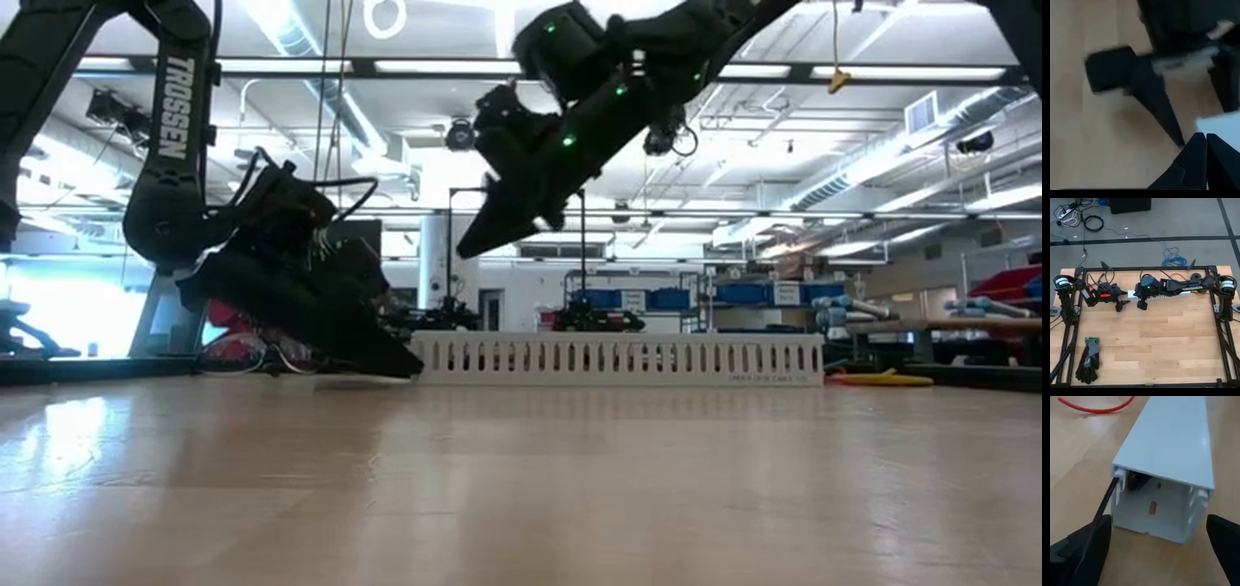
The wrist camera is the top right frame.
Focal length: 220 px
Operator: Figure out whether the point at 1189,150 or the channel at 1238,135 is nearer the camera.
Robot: the point at 1189,150
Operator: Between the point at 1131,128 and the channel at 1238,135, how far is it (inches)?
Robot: 4.4 inches
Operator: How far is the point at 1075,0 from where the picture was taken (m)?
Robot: 0.364 metres
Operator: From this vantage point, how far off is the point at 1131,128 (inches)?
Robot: 9.6 inches
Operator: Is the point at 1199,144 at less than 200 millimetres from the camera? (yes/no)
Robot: yes
